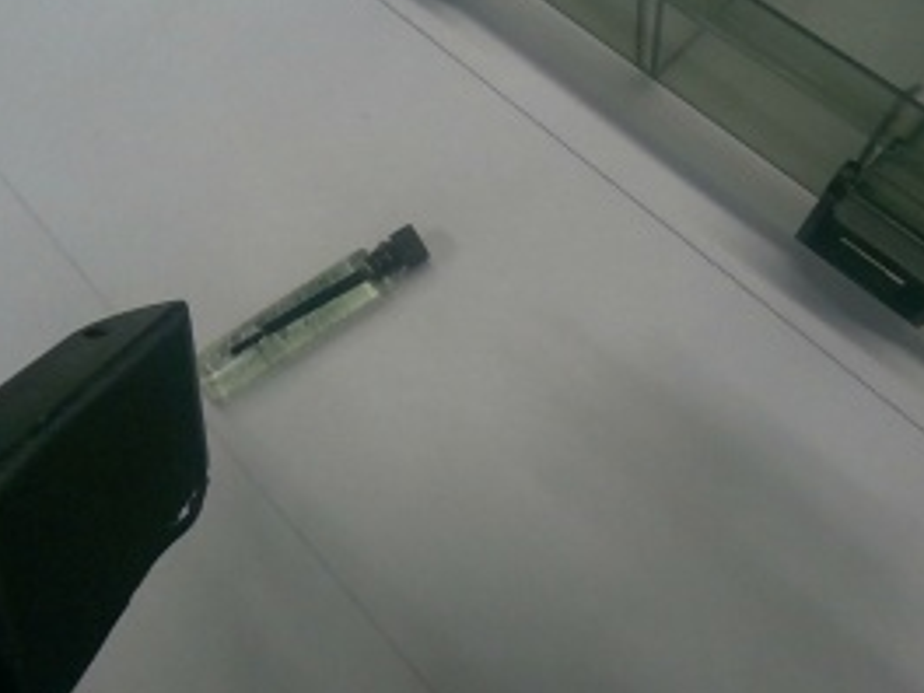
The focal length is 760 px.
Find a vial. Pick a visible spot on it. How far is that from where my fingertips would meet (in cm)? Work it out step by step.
Where the fingertips would meet: pixel (559, 337), depth ~ 11.2 cm
Vial: pixel (316, 309), depth ~ 15.1 cm
Forward = object depth - fingertip depth = 15.1 - 11.2 = 3.9 cm
Right of the fingertips ~ -4.5 cm
Down from the fingertips ~ -0.3 cm
Straight-line distance = sqrt(forward**2 + right**2 + down**2) = sqrt(3.9**2 + (-4.5)**2 + (-0.3)**2) = 6.0 cm
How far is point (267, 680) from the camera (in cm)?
13.6
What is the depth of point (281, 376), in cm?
15.3
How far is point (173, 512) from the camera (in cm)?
8.1
